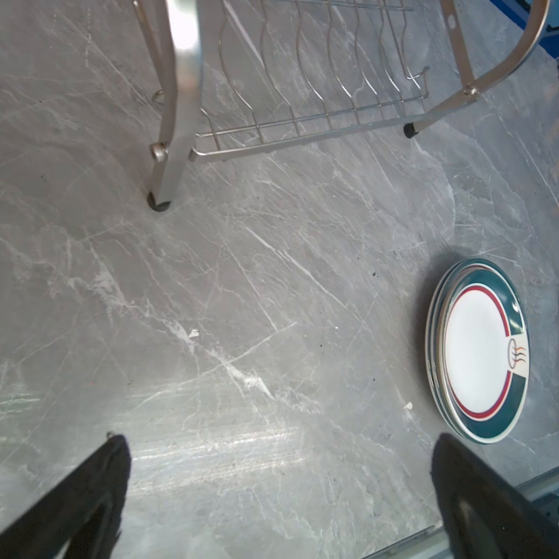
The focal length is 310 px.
<question>In the wrist camera image, what side-to-side and up-down translation aligns the tool tip with the dish rack located at (308,66)?</question>
<answer>Just 3.0 centimeters to the right and 12.1 centimeters up.</answer>
<question>Compute the distance along the gripper's forward axis from the finger tips to the dish rack located at (308,66).</question>
<answer>Still 30.8 centimeters.</answer>
